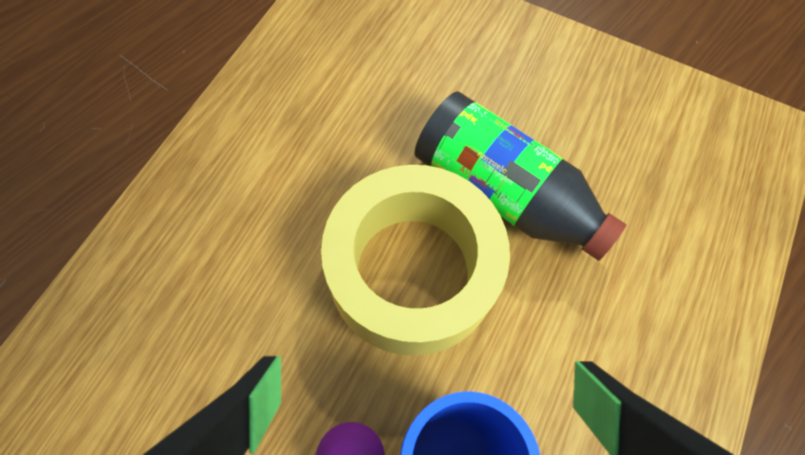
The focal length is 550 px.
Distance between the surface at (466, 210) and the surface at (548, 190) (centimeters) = 5
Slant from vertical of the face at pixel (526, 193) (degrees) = 51
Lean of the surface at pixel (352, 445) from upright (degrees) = 68
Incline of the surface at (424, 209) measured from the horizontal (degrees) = 90
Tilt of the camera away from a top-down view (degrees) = 22
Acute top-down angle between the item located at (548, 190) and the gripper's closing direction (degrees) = 37
